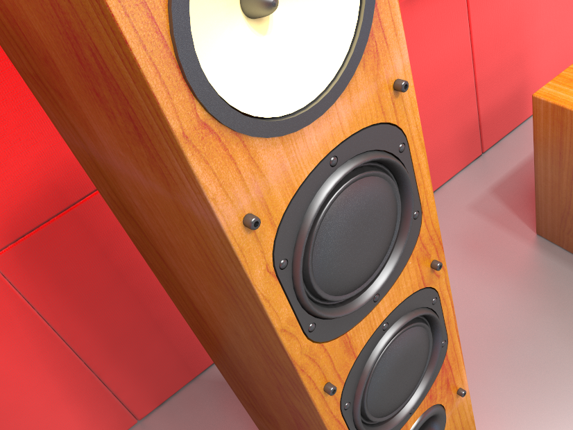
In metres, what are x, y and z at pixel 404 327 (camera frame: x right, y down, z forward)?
(0.12, 0.11, 0.61)

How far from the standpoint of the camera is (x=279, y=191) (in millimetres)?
421

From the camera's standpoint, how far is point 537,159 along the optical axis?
1.14 metres

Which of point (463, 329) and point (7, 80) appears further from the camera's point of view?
point (463, 329)

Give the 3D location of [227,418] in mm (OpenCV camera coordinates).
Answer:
(-114, 392, 1198)

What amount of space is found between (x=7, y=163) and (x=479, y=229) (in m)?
0.95

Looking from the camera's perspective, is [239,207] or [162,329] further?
[162,329]

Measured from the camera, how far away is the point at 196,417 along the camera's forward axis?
122 centimetres

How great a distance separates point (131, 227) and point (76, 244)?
443mm

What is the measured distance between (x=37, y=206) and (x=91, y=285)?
0.58ft

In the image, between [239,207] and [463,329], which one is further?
[463,329]

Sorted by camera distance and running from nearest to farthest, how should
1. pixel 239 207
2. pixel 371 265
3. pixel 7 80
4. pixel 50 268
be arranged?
pixel 239 207
pixel 371 265
pixel 7 80
pixel 50 268

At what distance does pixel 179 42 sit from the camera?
0.32 meters

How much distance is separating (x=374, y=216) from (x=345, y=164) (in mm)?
61

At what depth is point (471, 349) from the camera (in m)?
1.15

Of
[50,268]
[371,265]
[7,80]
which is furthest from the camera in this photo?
[50,268]

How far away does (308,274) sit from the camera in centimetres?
48

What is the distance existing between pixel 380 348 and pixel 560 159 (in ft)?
2.25

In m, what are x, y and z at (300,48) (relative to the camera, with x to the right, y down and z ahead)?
(0.01, -0.11, 0.41)

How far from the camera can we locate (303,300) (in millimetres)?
476

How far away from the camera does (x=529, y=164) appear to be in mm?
1438

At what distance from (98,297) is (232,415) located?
355 mm

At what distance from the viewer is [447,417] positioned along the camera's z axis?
78 centimetres
